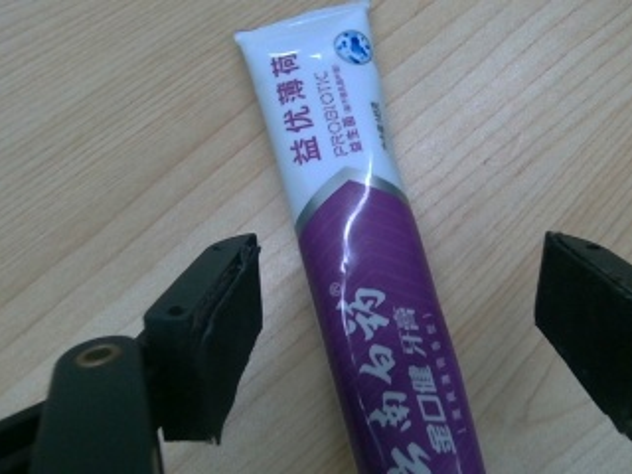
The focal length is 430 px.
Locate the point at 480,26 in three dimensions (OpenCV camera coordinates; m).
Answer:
(0.058, -0.074, 0.145)

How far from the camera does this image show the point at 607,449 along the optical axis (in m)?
0.119

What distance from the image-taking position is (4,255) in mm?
146

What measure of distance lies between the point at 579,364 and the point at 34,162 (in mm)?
170

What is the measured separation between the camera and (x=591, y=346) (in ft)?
0.248

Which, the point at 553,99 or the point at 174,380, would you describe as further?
the point at 553,99

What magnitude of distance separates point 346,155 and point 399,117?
3.3 centimetres

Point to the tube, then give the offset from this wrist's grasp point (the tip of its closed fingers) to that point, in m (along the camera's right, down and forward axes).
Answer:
(360, 287), offset (-0.008, 0.007, 0.002)

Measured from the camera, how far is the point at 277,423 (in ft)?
0.421

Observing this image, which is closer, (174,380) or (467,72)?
(174,380)

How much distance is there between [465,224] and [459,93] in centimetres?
4.6

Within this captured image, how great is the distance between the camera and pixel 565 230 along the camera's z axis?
0.432 ft

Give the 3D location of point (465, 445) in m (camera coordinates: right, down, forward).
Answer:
(0.037, 0.052, 0.103)

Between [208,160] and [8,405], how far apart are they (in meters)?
0.096

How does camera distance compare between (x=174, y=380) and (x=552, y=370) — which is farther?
(x=552, y=370)

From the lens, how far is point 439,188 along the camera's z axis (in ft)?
0.451

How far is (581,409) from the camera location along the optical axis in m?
0.121

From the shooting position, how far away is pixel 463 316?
0.129m
